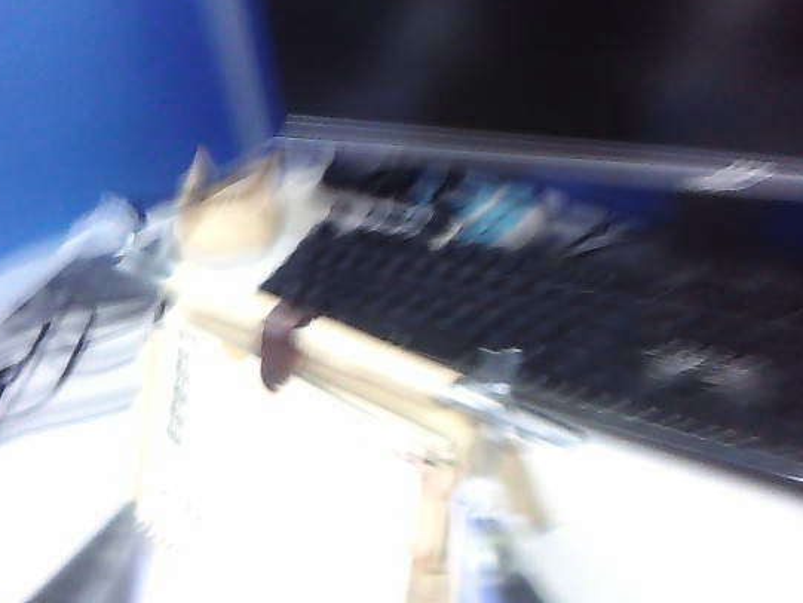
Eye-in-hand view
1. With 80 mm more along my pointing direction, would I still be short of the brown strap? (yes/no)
yes
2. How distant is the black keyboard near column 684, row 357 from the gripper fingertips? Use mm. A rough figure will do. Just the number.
360
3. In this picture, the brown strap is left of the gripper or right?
left
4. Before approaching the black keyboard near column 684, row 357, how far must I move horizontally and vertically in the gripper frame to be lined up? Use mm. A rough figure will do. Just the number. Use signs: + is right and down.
191, 182
